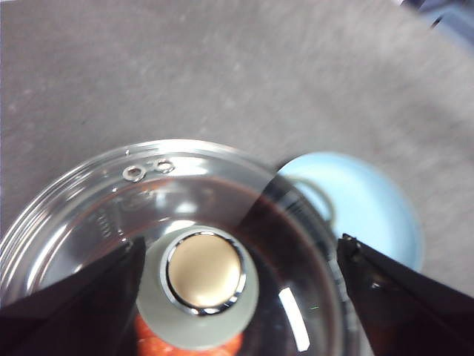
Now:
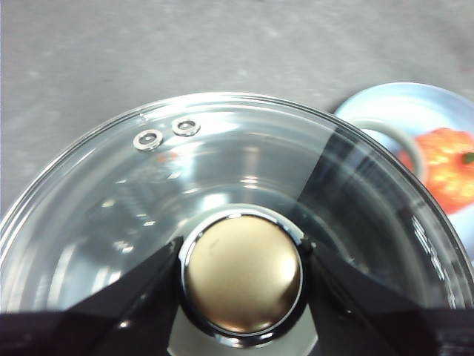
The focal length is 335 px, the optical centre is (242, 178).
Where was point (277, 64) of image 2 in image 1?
[232, 127]
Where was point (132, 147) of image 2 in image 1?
[120, 177]
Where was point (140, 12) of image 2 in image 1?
[118, 70]
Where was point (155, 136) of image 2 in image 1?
[140, 170]
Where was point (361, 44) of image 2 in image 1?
[298, 121]
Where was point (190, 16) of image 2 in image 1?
[162, 80]
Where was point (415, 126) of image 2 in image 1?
[337, 188]
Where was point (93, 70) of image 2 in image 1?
[70, 112]
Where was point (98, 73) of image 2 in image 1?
[75, 115]
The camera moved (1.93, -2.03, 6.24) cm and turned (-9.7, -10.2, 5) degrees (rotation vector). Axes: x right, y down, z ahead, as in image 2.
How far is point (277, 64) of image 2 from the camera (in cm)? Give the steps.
Same point in image 1: (232, 127)
Lens distortion: small
With the camera's turn undone = (232, 127) rotated by (9.7, 10.2, -5) degrees = (286, 64)
Disparity in x = 286 - 277 = 9 px, too small to triangulate
Depth ≈ 41.8 cm
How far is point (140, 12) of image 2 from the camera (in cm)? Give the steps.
Same point in image 1: (118, 70)
Lens distortion: small
With the camera's turn undone = (118, 70) rotated by (9.7, 10.2, -5) degrees = (165, 20)
Disparity in x = 165 - 140 = 25 px
Pixels from centre = 165 - 242 = -77 px
Depth = (focal length × move right - pixels from centre × move ahead) / disparity = (335 × 1.93 - (-77) × 6.24) / 25 = (646.55 - (-480.48)) / 25 = 1127.03 / 25 = 45.1 cm
